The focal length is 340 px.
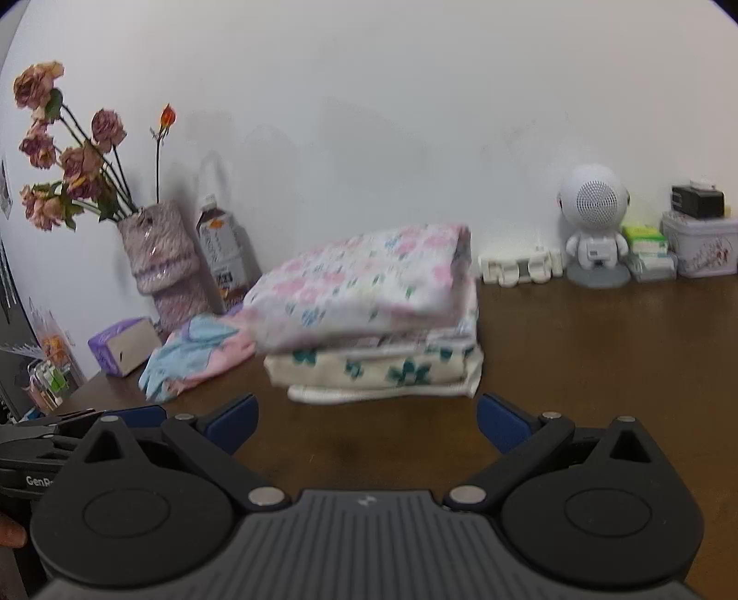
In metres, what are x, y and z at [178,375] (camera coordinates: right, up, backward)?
(-0.228, -0.075, -0.364)

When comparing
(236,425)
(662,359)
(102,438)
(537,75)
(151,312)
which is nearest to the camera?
(102,438)

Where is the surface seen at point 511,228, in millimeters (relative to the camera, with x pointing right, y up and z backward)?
(184, 108, -409)

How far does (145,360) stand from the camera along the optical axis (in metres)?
0.50

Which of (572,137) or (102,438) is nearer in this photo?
(102,438)

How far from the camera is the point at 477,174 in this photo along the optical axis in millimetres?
395

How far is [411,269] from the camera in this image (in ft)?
0.69

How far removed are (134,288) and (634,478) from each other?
3.329 feet

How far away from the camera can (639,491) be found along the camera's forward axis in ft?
0.14

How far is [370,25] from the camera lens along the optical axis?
1.126ft

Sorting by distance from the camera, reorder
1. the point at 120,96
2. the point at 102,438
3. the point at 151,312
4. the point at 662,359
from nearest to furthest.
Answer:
1. the point at 102,438
2. the point at 662,359
3. the point at 120,96
4. the point at 151,312

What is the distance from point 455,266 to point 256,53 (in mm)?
482

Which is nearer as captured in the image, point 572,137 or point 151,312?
point 572,137

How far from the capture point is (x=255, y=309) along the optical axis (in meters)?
0.26

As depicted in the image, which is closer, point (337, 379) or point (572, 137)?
point (337, 379)

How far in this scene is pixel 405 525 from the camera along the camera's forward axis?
47 millimetres

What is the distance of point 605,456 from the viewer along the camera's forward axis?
61 millimetres

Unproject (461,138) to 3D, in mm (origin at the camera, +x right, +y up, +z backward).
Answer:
(115, 217, -382)

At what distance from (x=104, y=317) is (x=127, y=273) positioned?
0.35 m

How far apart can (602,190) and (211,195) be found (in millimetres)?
554

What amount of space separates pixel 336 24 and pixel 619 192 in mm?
420

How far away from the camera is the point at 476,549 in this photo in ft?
0.13

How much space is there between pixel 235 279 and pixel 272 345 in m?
0.31
